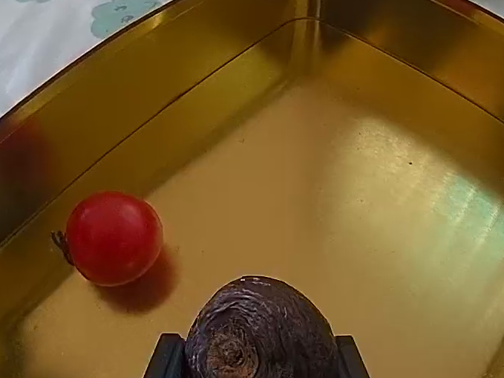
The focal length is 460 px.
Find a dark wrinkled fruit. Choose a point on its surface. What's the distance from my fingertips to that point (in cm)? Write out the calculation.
Where the fingertips would meet: pixel (258, 354), depth ≈ 12.9 cm
Dark wrinkled fruit: pixel (262, 360), depth ≈ 10.2 cm
Forward = object depth − fingertip depth = 10.2 − 12.9 = -2.7 cm
Right of the fingertips ≈ 0.1 cm
Down from the fingertips ≈ -0.6 cm
Total distance = √(forward² + right² + down²) = √((-2.7)² + 0.1² + (-0.6)²) = 2.8 cm
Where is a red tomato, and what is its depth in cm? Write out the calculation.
Pixel: (113, 232)
Opposite edges: (99, 284), (127, 195)
Apparent span = √((127 − 99)² + (284 − 195)²) = 93 px
Physical span ≈ 3.0 cm
Depth = focal length × physical span / apparent span = 460 × 3.0 / 93 = 14.8 cm
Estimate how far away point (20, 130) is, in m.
0.138
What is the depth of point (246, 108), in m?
0.194
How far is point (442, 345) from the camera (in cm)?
14.0
